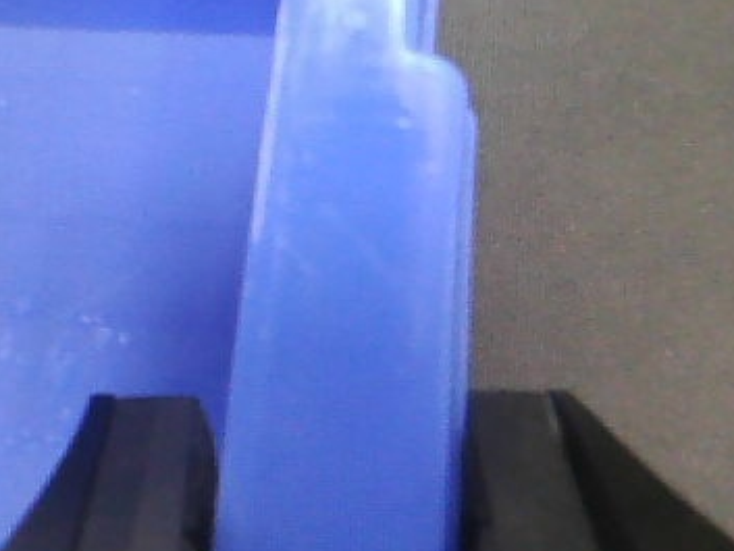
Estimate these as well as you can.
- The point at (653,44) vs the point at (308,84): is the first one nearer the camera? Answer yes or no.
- no
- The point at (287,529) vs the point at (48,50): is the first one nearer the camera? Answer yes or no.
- yes
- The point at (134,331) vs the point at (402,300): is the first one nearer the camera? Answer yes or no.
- no
